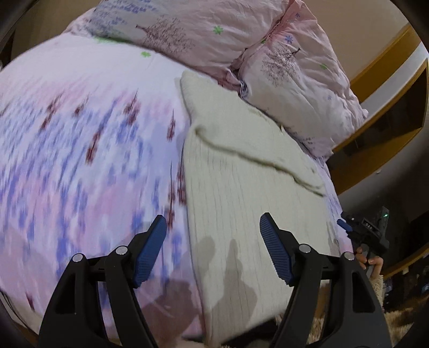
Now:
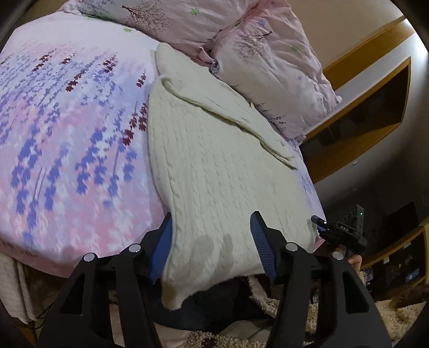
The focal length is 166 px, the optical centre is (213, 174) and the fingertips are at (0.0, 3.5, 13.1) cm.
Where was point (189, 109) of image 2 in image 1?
[226, 161]
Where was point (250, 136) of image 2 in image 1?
[285, 175]
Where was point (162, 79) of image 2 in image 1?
[195, 129]
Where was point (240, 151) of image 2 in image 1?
[276, 199]
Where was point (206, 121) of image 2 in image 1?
[244, 172]
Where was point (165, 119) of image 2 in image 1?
[204, 185]
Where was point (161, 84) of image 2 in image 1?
[195, 135]
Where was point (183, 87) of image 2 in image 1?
[217, 132]
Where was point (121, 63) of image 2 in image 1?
[144, 107]
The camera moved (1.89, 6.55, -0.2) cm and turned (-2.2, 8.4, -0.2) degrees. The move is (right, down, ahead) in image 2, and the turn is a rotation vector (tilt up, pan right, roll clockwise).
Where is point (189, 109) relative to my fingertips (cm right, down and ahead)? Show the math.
In image 1: (226, 161)
Lens distortion: too large to triangulate
Depth ≈ 21.3 cm
Right of the camera ≈ -3.3 cm
Down from the camera ≈ -8.9 cm
From the fingertips = (right, down, depth) - fingertips = (-3.3, -8.9, 21.3) - (0.0, 3.5, 13.1) = (-3.3, -12.4, 8.2) cm
Between the fingers? no
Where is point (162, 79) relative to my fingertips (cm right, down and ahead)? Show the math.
In image 1: (195, 129)
Lens distortion: too large to triangulate
Depth ≈ 18.5 cm
Right of the camera ≈ -6.8 cm
Down from the camera ≈ -12.5 cm
From the fingertips = (right, down, depth) - fingertips = (-6.8, -12.5, 18.5) - (0.0, 3.5, 13.1) = (-6.8, -16.0, 5.4) cm
Between the fingers? no
